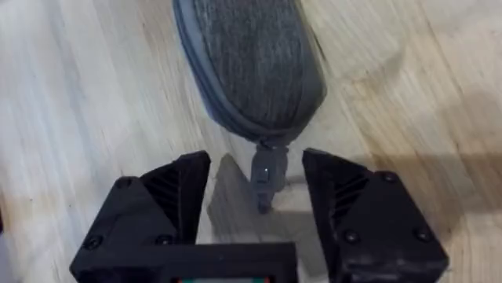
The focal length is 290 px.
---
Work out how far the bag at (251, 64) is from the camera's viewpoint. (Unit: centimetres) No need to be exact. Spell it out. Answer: fifteen centimetres
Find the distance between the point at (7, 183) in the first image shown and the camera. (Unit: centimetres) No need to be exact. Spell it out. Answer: thirty-four centimetres
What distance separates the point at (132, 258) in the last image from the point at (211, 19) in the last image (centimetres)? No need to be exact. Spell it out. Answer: eleven centimetres
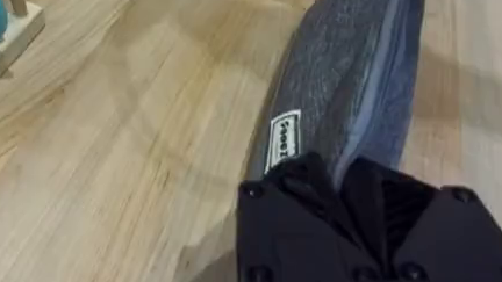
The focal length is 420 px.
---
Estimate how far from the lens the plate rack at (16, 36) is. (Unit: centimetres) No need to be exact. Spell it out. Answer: twenty-five centimetres
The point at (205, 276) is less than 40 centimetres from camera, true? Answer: yep
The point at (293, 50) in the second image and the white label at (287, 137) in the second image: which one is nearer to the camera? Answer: the white label at (287, 137) in the second image
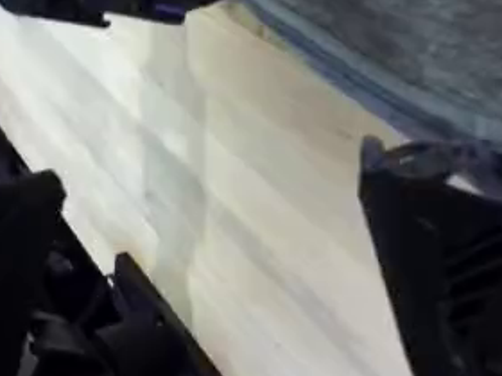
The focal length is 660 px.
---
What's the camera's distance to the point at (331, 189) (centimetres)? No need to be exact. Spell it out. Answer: thirty-nine centimetres
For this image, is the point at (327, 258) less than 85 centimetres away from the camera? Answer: yep
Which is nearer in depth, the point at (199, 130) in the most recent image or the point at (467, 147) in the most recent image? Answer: the point at (467, 147) in the most recent image
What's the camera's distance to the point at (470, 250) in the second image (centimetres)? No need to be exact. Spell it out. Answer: eleven centimetres
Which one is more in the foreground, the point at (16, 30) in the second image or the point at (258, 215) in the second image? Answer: the point at (258, 215) in the second image
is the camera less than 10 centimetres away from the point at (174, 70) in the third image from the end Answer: nope
